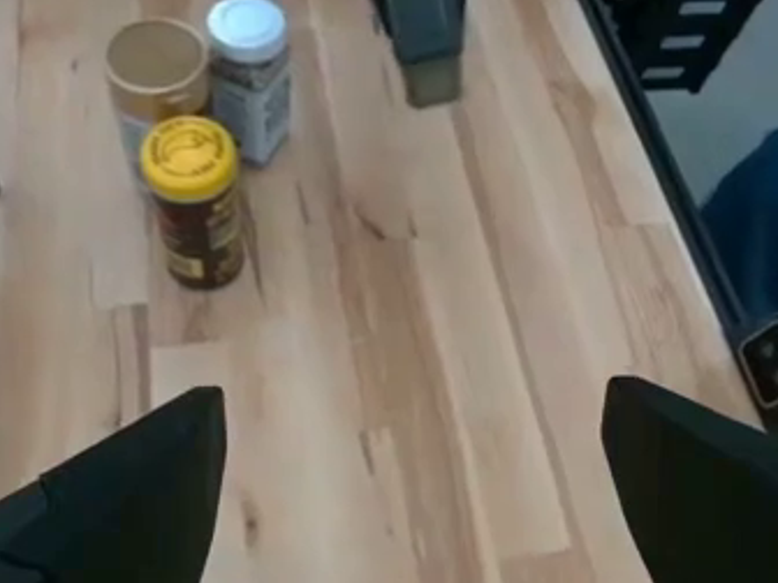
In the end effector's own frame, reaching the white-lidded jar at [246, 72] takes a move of 7.2 cm to the left, 2.5 cm up and 36.2 cm forward.
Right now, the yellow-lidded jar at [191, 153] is 30.3 cm from the gripper tips.
